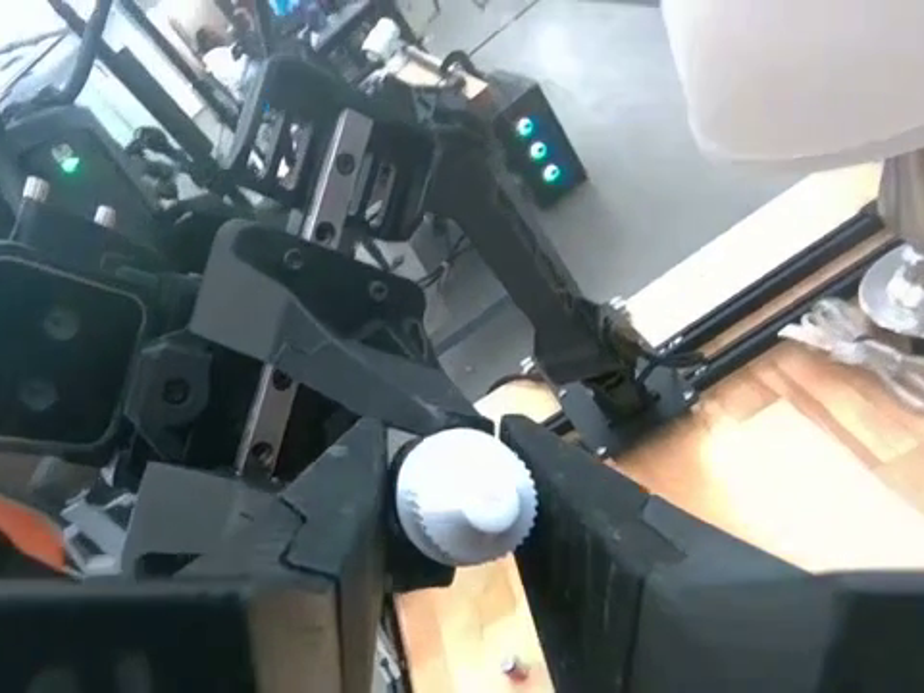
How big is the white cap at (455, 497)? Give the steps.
Physical size ≈ 1.9 cm
Edges: (397, 497), (536, 497)
Size in the image = 536 − 397 = 139 px
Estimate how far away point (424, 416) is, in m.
0.11
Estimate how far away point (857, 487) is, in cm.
52.2
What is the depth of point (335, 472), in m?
0.08
